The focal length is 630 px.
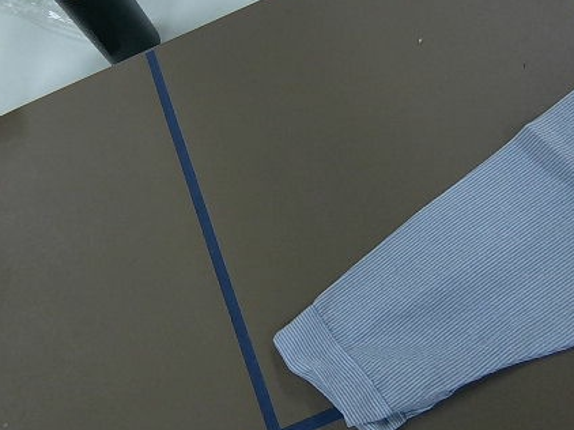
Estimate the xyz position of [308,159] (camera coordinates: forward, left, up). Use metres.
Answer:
(0.574, -0.019, 0.050)

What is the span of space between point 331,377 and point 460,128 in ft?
0.790

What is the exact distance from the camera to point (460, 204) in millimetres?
530

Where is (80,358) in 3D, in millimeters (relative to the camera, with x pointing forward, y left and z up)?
(559, 178, -124)

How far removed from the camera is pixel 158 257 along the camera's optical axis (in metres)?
0.574

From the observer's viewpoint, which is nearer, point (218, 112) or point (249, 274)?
point (249, 274)

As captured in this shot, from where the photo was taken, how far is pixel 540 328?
48.5 centimetres

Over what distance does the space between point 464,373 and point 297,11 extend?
0.377 meters

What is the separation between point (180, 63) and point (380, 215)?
10.29 inches

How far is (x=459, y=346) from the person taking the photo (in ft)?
1.618

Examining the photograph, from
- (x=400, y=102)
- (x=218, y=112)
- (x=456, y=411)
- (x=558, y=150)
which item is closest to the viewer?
(x=456, y=411)

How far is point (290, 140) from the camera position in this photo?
58.4 centimetres

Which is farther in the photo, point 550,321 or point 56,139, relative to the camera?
point 56,139

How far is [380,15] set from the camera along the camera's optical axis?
23.88 inches

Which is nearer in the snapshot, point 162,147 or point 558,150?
point 558,150

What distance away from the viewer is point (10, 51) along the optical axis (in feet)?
2.698

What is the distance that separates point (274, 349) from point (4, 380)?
24.2 centimetres

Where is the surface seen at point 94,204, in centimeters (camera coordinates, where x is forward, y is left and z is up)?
(60.6, 18.2, 1.0)

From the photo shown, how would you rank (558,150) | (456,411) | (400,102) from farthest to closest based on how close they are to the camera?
(400,102) > (558,150) > (456,411)

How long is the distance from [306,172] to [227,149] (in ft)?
0.265

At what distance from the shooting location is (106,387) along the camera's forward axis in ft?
1.792

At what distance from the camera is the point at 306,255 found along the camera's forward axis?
546 millimetres

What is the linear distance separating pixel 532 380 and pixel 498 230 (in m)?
0.118
